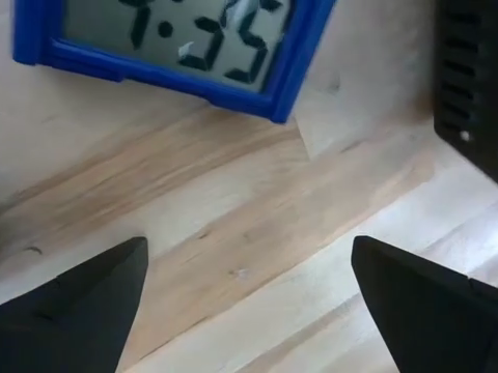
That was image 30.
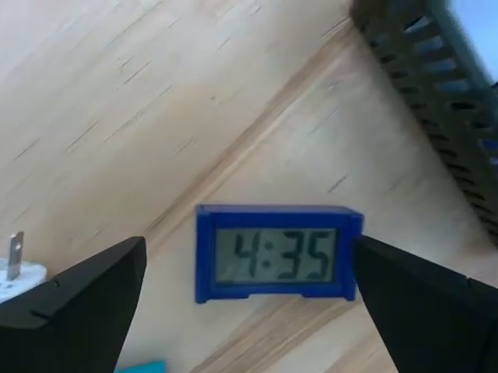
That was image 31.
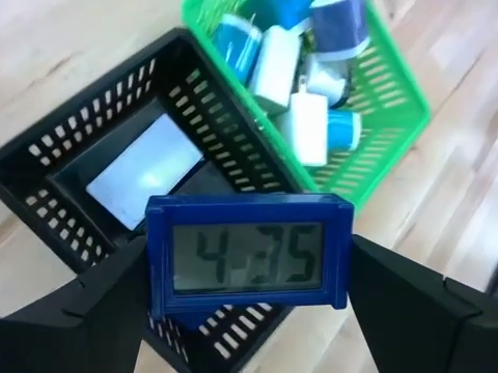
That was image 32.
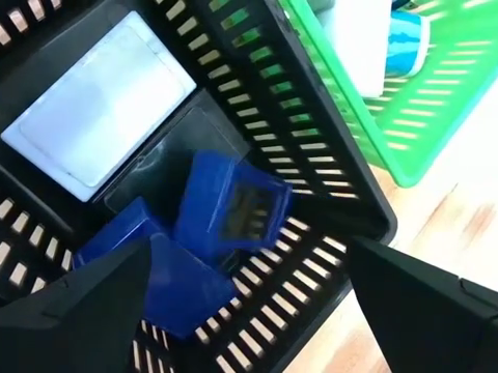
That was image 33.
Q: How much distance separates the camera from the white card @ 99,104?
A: 112mm
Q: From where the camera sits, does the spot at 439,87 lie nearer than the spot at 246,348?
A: no
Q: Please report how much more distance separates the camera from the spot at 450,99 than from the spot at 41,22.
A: 46mm
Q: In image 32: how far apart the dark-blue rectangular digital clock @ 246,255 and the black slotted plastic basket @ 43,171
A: 130mm
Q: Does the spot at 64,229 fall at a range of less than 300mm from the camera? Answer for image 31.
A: yes
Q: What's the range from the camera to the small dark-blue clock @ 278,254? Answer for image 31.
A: 127mm
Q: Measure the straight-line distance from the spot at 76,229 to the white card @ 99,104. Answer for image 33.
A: 51mm
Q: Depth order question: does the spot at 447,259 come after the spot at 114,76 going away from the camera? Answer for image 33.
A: yes
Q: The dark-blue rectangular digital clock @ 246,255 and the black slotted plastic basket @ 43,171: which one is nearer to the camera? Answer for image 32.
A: the dark-blue rectangular digital clock
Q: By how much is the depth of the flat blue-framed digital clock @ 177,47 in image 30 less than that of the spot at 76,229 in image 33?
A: 56mm
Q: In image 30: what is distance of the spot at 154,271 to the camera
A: 114mm
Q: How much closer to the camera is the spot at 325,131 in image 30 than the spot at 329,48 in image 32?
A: 103mm
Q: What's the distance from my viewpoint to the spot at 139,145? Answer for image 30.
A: 90mm
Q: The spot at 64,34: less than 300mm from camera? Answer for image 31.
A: yes
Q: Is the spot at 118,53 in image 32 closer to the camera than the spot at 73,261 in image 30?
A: no
